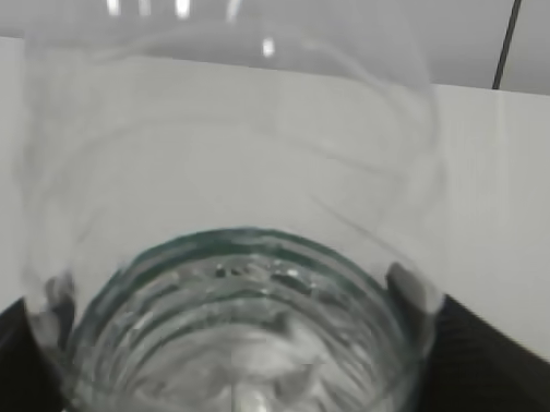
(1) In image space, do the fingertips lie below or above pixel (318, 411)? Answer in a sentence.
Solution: The fingertips appear above pixel (318, 411) in the shot.
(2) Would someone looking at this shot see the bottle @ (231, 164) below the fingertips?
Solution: No.
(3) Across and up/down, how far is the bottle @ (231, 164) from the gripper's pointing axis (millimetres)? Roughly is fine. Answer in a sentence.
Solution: Go 5 millimeters right and 33 millimeters down.
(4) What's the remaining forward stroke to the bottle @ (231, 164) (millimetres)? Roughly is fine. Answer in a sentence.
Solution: That'd be 166 millimeters.
